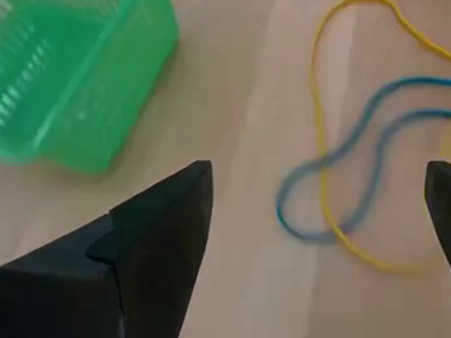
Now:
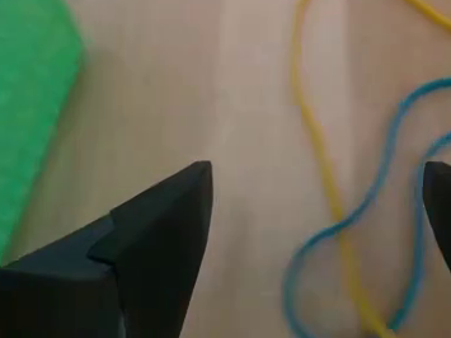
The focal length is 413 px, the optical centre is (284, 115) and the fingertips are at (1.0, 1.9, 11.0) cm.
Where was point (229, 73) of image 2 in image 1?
[268, 62]
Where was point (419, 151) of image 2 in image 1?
[386, 122]
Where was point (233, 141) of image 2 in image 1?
[263, 107]
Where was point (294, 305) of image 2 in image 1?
[283, 209]
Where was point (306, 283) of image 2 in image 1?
[293, 196]
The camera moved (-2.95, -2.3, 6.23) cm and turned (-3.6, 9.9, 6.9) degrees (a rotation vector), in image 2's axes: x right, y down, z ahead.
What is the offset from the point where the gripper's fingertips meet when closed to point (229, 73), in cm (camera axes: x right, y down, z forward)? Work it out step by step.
In image 1: (268, 62)
Lens distortion: small
With the camera's turn undone = (268, 62) rotated by (3.6, -9.9, -6.9) degrees = (187, 41)
Shift in x = 187 - 229 = -42 px
Pixels from centre = 187 - 284 = -97 px
Depth = (focal length × move right - pixels from centre × move ahead) / shift = (413 × (-2.95) - (-97) × 6.23) / (-42) = (-1218.35 - (-604.31)) / (-42) = -614.04 / (-42) = 14.6 cm
Right of the camera = (x - centre x) × depth / focal length = (229 - 284) × 14.6 / 413 = -1.9 cm
Down from the camera = (y - centre y) × depth / focal length = (73 - 115) × 14.6 / 413 = -1.5 cm
From the fingertips = (right, down, depth) - fingertips = (-1.9, -1.5, 14.6) - (1.0, 1.9, 11.0) = (-2.9, -3.4, 3.6) cm
Between the fingers? no
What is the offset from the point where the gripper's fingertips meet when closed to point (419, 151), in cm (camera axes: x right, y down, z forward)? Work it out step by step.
In image 1: (386, 122)
Lens distortion: small
With the camera's turn undone = (386, 122) rotated by (3.6, -9.9, -6.9) degrees = (311, 88)
Shift in x = 311 - 419 = -108 px
Pixels from centre = 311 - 284 = 27 px
Depth = (focal length × move right - pixels from centre × move ahead) / shift = (413 × (-2.95) - 27 × 6.23) / (-108) = (-1218.35 - 168.21) / (-108) = -1386.56 / (-108) = 12.8 cm
Right of the camera = (x - centre x) × depth / focal length = (419 - 284) × 12.8 / 413 = 4.2 cm
Down from the camera = (y - centre y) × depth / focal length = (151 - 115) × 12.8 / 413 = 1.1 cm
From the fingertips = (right, down, depth) - fingertips = (4.2, 1.1, 12.8) - (1.0, 1.9, 11.0) = (3.2, -0.8, 1.8) cm
Between the fingers? no
